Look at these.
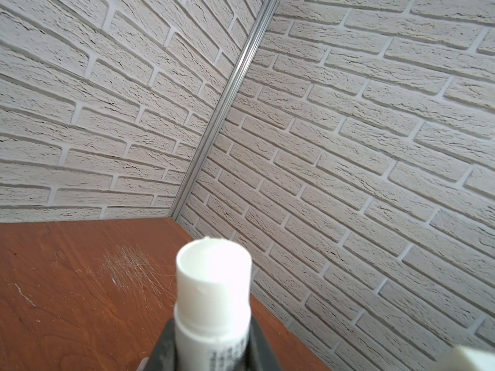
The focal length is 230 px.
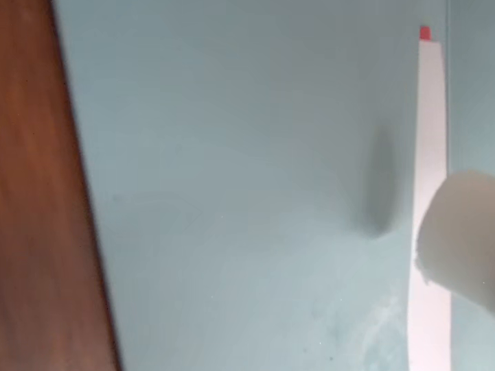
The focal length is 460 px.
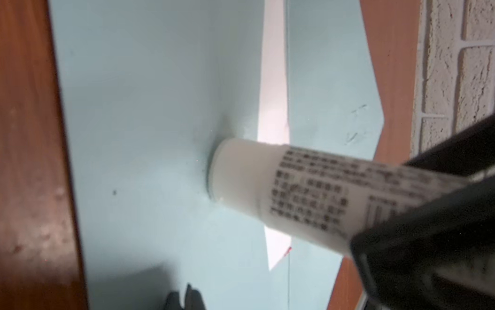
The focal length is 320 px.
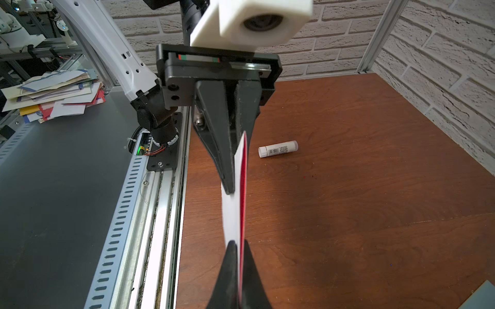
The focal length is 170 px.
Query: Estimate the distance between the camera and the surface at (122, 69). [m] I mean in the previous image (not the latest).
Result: About 0.071 m.
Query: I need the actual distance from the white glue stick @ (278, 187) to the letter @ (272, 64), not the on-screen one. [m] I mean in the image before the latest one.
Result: About 0.060 m.
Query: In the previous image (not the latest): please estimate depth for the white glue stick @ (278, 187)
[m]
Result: About 0.096 m.
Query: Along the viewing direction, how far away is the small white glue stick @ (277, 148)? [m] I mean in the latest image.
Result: About 0.429 m.
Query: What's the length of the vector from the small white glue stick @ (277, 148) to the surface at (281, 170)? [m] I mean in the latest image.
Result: About 0.051 m.
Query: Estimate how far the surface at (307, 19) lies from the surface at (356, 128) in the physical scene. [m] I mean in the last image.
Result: About 0.529 m.
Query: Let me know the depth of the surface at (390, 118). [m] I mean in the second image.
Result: About 0.111 m.
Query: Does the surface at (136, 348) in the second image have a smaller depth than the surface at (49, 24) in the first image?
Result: Yes.
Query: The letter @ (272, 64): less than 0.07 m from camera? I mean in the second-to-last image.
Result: No.
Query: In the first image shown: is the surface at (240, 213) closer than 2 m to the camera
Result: Yes.
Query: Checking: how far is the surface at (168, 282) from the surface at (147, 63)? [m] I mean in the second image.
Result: About 0.029 m.
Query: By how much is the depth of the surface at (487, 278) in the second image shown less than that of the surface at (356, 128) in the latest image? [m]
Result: 0.416 m.
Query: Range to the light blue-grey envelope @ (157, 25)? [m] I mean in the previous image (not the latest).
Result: About 0.078 m.
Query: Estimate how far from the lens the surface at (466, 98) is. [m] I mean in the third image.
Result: About 0.617 m.
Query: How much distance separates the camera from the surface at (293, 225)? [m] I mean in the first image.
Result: About 0.692 m.
